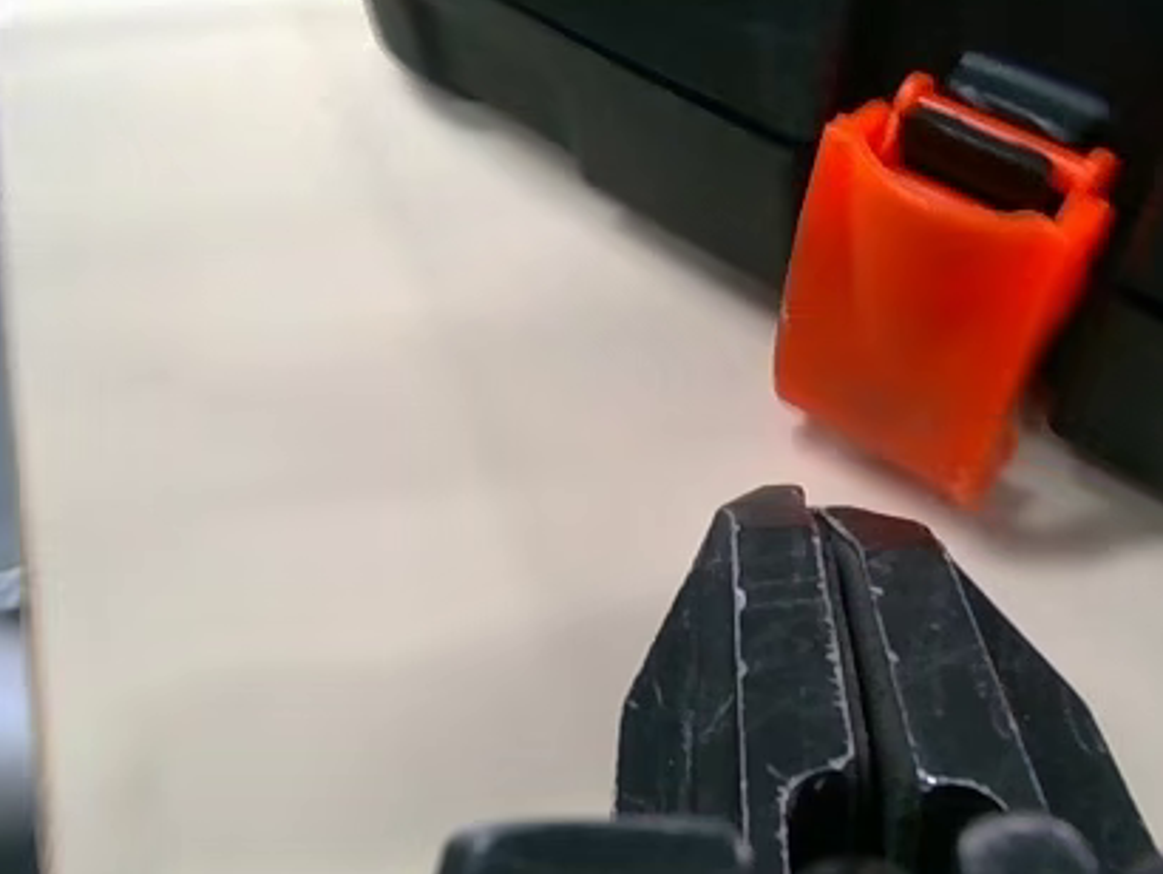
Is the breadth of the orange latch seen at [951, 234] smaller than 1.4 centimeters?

Nope

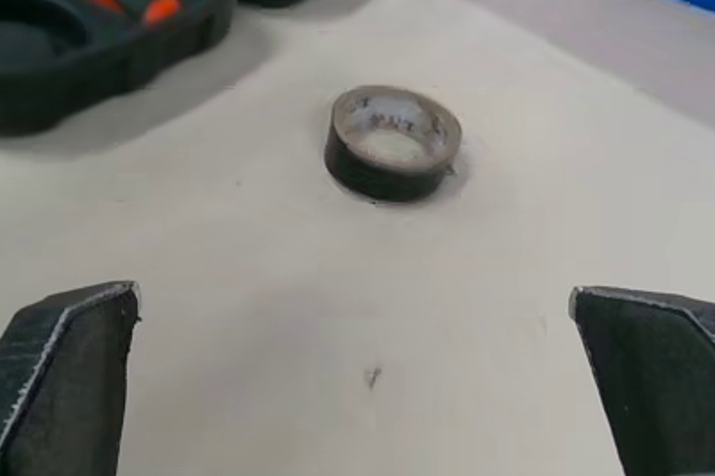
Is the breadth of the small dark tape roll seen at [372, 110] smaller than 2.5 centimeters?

Nope

